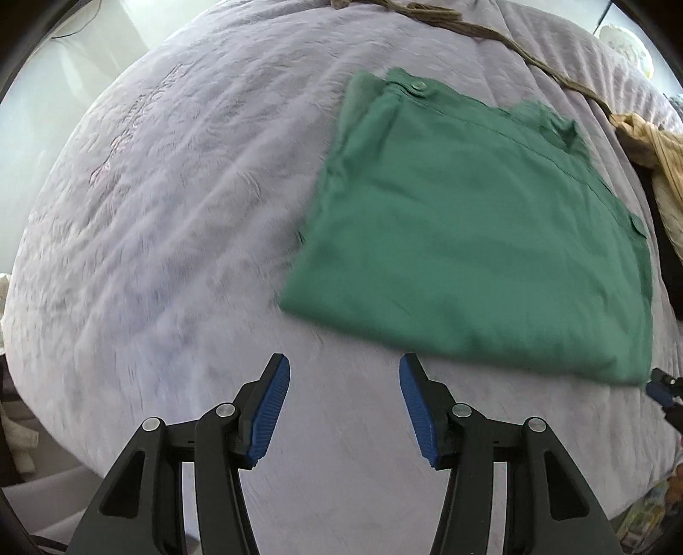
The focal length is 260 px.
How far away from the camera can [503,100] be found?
0.25 meters

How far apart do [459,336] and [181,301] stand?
0.21m

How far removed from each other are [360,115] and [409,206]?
0.341 feet

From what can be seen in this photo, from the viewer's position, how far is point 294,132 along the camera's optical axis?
0.22 m

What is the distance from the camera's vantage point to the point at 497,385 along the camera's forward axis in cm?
17.7

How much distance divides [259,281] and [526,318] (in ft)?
0.67

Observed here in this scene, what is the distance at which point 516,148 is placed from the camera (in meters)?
0.20

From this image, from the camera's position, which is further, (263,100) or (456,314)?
(263,100)

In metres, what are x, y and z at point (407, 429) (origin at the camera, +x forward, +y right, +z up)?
(0.167, 0.048, -0.100)

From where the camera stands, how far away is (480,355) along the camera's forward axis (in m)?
0.17

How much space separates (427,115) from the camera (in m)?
0.20

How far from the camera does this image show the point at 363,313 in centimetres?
16.8

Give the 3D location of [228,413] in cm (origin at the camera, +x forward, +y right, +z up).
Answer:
(6.9, -3.5, -3.7)

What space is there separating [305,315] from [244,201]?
0.362 feet

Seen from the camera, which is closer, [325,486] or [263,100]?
[325,486]

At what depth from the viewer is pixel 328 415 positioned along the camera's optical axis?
0.17 meters

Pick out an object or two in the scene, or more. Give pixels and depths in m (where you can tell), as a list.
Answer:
- tan garment [653, 141]
- thin brown belt [469, 25]
- lilac bedspread [179, 222]: 0.198 m
- green garment [477, 238]: 0.185 m

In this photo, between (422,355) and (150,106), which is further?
(150,106)
